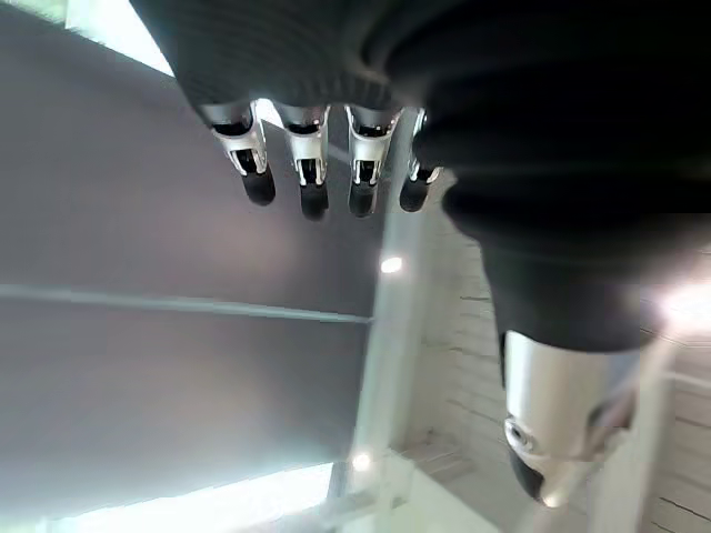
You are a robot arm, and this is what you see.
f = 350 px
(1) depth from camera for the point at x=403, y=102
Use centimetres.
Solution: Approximately 7.1 centimetres.
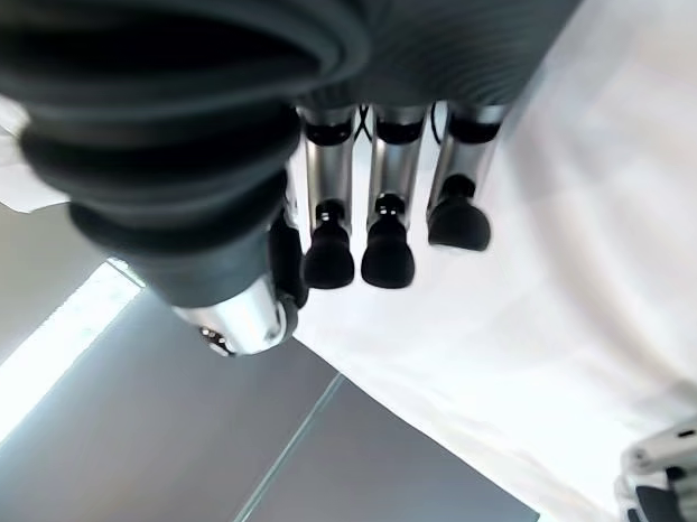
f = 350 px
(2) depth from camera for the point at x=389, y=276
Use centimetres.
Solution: Approximately 12.1 centimetres.
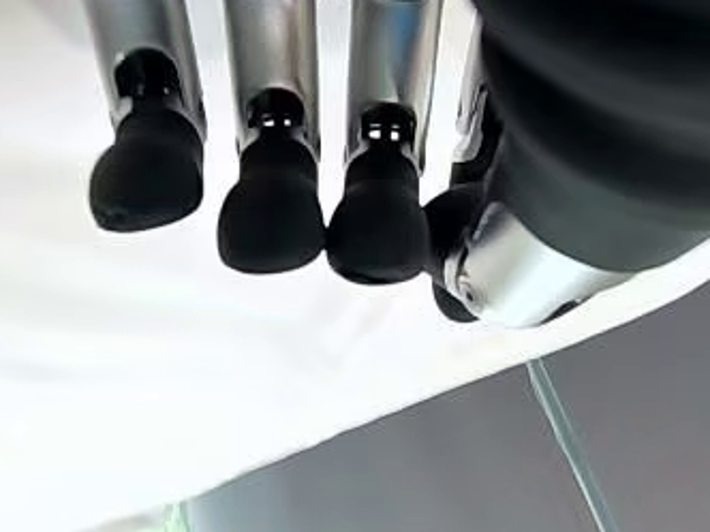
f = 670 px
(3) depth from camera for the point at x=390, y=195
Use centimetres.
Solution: Approximately 12.6 centimetres.
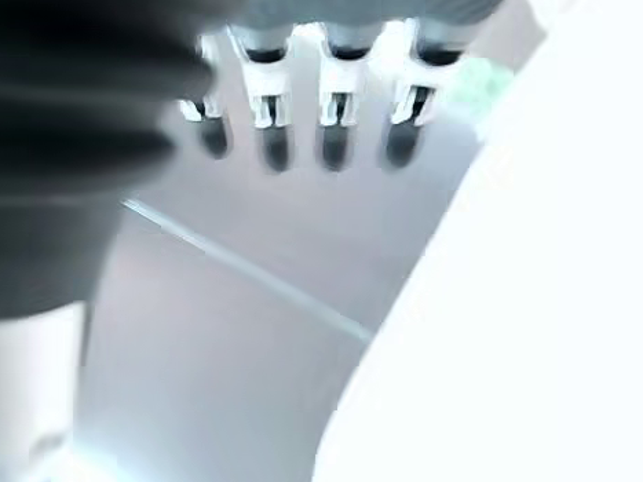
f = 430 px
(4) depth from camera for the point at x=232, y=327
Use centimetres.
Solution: Approximately 94.0 centimetres.
